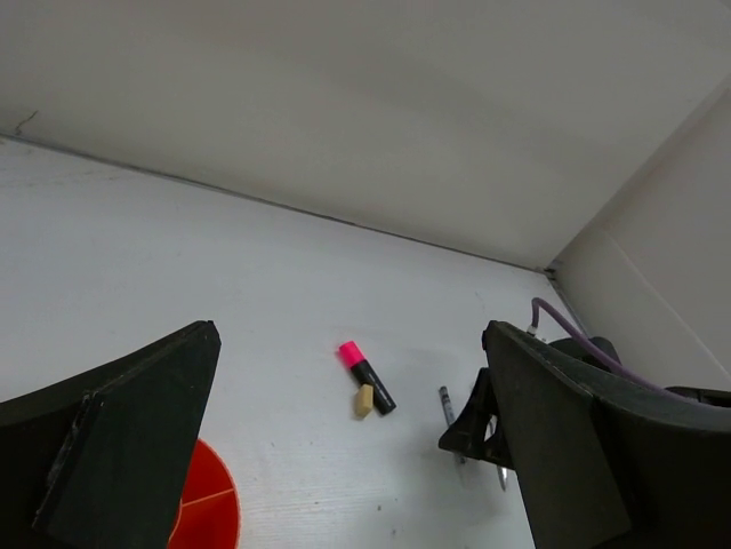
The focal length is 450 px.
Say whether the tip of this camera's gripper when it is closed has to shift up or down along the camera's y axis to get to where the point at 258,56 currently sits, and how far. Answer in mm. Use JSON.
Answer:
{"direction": "up", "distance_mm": 322}

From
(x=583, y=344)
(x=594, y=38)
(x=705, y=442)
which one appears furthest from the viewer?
(x=594, y=38)

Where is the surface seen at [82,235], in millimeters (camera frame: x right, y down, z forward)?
(-348, -56, 538)

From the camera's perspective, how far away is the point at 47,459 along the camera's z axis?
0.071m

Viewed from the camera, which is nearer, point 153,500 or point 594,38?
point 153,500

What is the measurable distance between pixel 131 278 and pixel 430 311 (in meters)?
0.445

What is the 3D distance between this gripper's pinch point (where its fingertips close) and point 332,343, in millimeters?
459

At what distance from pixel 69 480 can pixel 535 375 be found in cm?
9.8

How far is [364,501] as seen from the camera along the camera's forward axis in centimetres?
46.8

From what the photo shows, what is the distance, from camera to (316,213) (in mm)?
814

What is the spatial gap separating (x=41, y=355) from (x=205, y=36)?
1.409 ft

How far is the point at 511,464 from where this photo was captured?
0.471 m

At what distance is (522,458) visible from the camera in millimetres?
117

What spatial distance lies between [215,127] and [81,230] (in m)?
0.241

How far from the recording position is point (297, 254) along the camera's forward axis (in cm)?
69.4

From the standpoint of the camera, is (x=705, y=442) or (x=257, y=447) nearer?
(x=705, y=442)

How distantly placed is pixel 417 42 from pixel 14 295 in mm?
588

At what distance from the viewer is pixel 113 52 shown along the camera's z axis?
22.38 inches

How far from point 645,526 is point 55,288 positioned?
0.558 m

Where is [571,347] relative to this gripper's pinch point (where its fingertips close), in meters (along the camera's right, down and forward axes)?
(0.189, 0.043, 0.251)

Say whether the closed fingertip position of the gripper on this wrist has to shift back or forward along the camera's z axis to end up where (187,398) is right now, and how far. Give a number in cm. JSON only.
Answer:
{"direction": "back", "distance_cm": 2.4}

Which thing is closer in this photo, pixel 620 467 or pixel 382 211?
pixel 620 467

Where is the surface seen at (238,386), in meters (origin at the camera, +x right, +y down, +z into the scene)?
(-0.145, 0.116, 0.494)

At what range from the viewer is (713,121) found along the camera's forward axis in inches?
32.52

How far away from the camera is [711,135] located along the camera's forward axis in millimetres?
826

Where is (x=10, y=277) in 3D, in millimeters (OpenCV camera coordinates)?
(-374, -4, 462)

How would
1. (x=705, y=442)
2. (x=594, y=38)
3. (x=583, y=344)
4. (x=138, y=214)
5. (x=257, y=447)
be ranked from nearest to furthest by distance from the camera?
1. (x=705, y=442)
2. (x=583, y=344)
3. (x=257, y=447)
4. (x=138, y=214)
5. (x=594, y=38)
